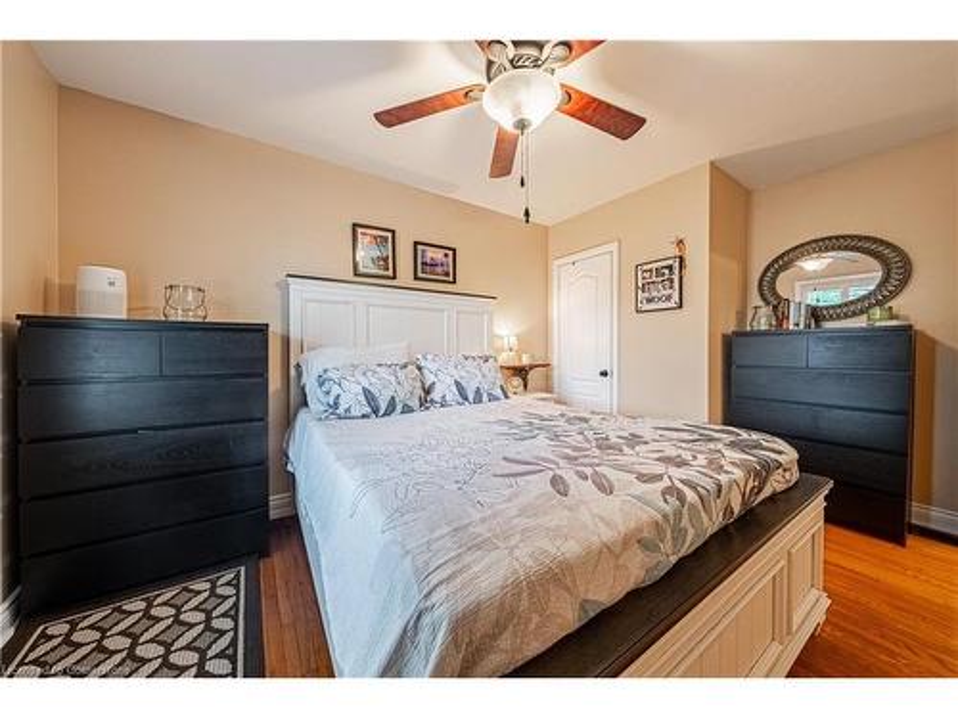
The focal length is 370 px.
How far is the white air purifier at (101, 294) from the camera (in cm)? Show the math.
Endpoints: (101, 265), (101, 317)
Physical size ≈ 24.2 cm
Size in the image = 317 - 265 = 52 px
Distance = focal length × physical size / size in the image = 370 × 24.2 / 52 = 172.2 cm
